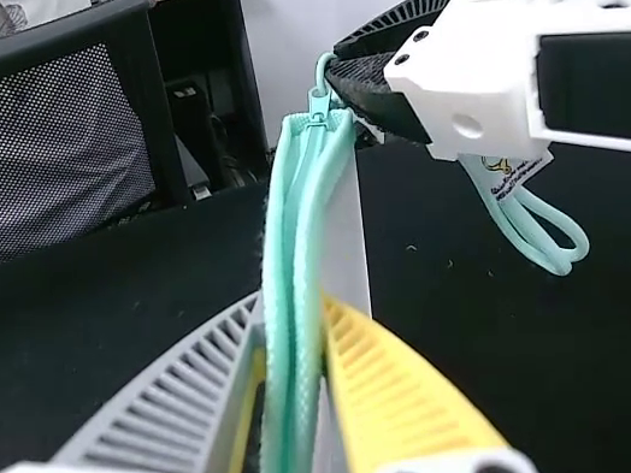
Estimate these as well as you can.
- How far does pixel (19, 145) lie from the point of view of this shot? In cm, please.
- 57.4 cm.
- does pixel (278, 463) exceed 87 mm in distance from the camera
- Yes.
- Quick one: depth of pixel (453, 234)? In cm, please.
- 39.2 cm.
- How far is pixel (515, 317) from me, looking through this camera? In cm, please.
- 33.9 cm.
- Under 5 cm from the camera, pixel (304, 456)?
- No.
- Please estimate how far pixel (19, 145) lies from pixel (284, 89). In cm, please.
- 107.2 cm.
